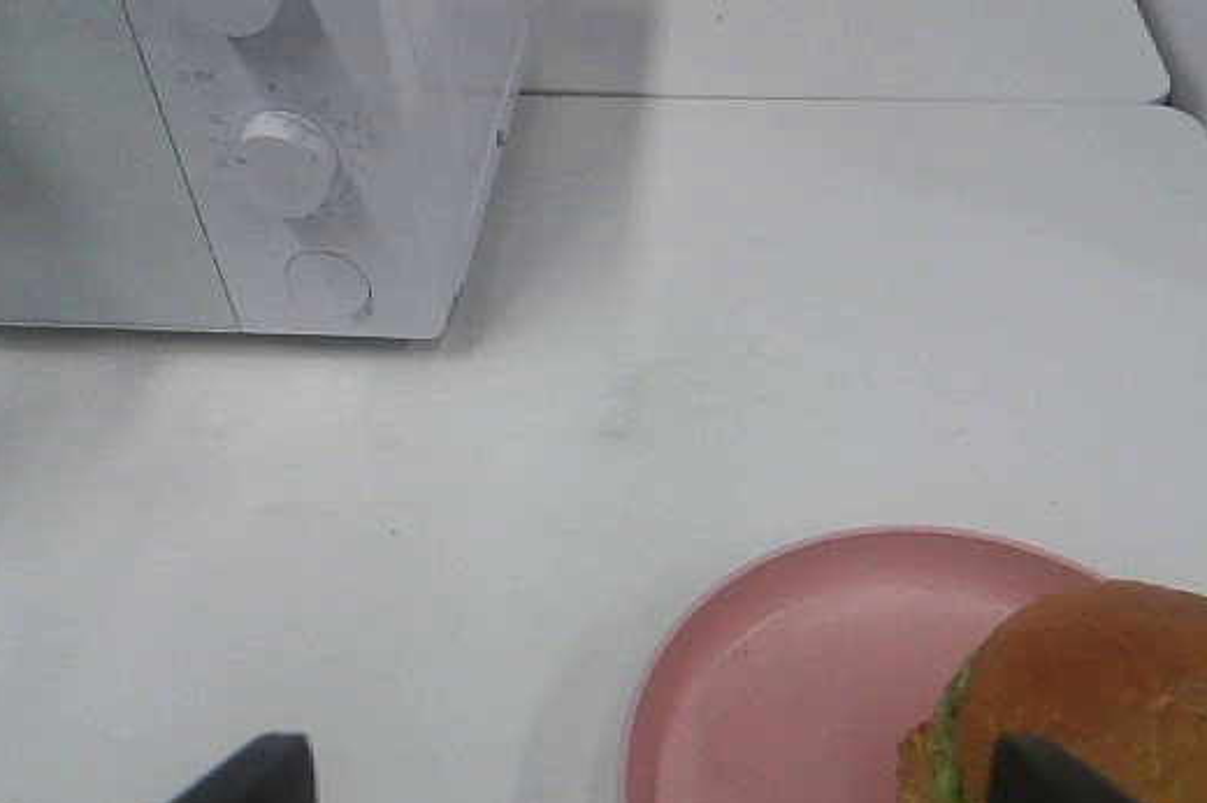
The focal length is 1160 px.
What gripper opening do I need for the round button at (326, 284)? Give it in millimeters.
35
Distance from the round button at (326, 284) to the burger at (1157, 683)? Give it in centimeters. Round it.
37
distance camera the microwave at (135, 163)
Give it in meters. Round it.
0.47
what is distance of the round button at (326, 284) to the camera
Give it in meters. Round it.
0.50
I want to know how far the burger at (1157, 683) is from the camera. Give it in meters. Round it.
0.28
